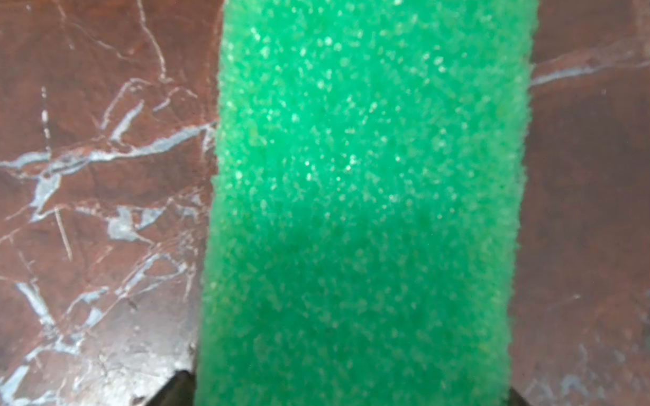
The range from the camera to the sponge @ 363,172 is 7.4 cm.
The sponge @ 363,172 and pixel 414,362 sit about 3.9 cm from each other.
Of pixel 414,362 and the floor @ 1,111, the one with the larger depth is the floor @ 1,111.
The camera's distance to pixel 69,185 comes out to 10.0 cm.
The camera is separated from pixel 347,130 by 7.4 cm.
Looking through the camera, pixel 276,303 is about 7.7 cm away.
Between the floor @ 1,111 and pixel 622,151, the distance is 17.1 cm.
From the viewpoint of this photo, pixel 344,221 is 7.5 cm away.
